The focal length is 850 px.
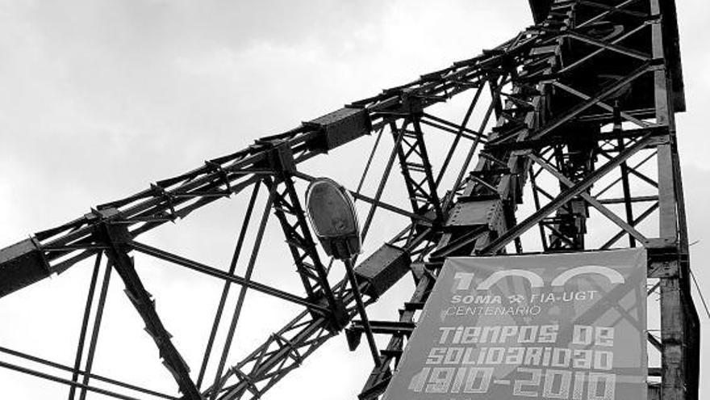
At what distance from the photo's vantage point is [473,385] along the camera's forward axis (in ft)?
21.4

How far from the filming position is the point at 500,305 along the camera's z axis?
288 inches

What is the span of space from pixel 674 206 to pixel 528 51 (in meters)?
7.14

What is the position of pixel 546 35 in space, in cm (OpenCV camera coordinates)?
(335, -288, 1494)

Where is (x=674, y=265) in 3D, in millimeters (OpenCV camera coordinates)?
(2924, 599, 7828)

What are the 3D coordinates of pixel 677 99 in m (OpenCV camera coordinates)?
(6.84, -2.12, 18.12)

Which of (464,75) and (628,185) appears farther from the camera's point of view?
(464,75)

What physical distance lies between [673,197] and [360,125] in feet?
14.3

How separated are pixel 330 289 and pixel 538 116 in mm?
4254

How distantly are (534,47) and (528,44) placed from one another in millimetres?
148

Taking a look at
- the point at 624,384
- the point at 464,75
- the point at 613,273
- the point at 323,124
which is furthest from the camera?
the point at 464,75

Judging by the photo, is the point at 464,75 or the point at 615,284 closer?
the point at 615,284

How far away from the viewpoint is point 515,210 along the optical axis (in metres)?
10.6

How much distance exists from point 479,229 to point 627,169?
10.3 feet

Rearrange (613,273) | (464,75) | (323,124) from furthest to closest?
(464,75) → (323,124) → (613,273)

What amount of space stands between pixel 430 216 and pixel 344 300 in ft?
7.28

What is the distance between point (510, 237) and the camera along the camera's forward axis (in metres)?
8.85

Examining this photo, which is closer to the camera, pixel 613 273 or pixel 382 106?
pixel 613 273

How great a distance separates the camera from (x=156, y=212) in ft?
28.9

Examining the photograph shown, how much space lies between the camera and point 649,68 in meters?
11.6

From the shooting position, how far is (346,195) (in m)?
7.18

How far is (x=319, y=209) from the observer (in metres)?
7.25

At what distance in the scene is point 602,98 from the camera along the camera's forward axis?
11.2 meters
